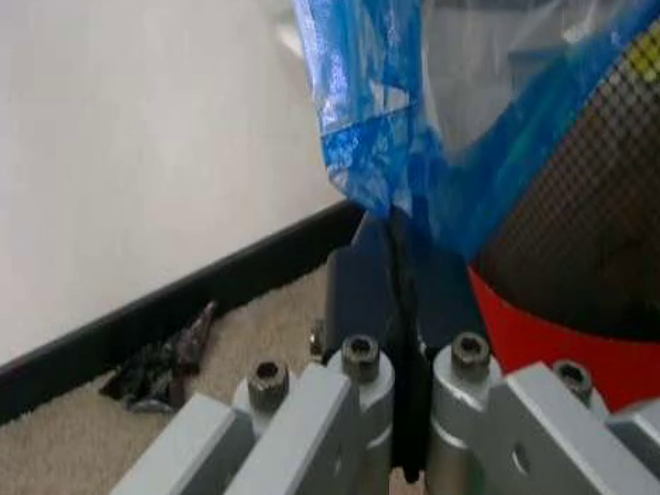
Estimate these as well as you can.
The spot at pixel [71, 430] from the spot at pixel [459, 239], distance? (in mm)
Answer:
I'd say 474 mm.
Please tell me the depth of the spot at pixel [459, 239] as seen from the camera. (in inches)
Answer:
The camera is 4.5 in from the spot at pixel [459, 239].
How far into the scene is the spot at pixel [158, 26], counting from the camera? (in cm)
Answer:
About 40.8 cm from the camera.
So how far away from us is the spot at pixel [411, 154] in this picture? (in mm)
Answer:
Around 120 mm.
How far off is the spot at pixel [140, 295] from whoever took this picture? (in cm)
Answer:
49.5 cm.
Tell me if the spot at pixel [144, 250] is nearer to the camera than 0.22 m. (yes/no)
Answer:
No.
